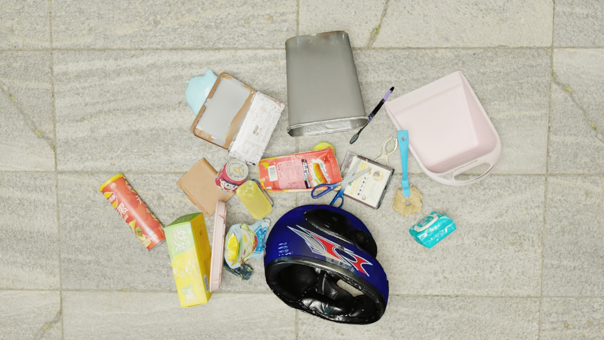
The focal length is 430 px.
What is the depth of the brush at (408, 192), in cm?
110.3
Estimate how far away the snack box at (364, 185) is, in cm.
113.0
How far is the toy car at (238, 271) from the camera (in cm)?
118.3
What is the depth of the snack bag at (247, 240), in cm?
110.4
